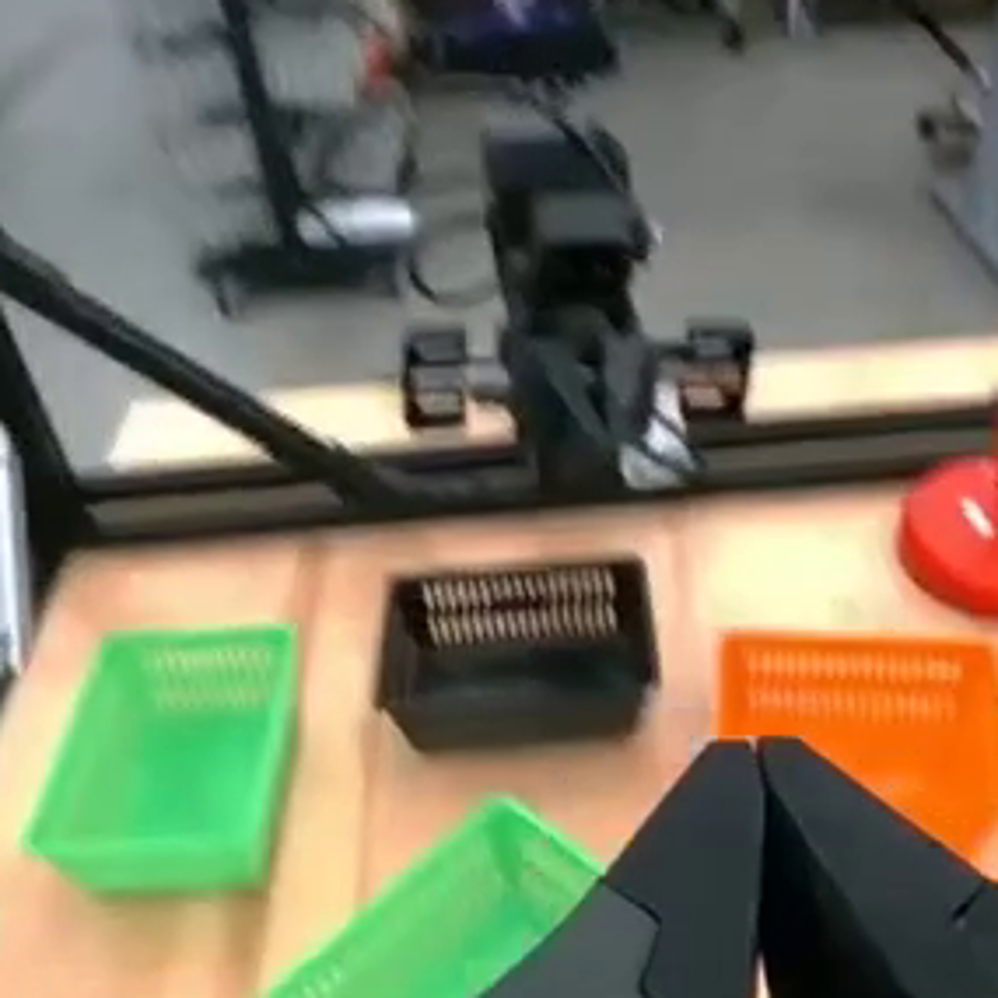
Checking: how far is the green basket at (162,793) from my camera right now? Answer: 0.625 metres
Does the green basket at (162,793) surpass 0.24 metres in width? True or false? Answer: False
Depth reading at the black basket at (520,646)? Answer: 0.701 metres
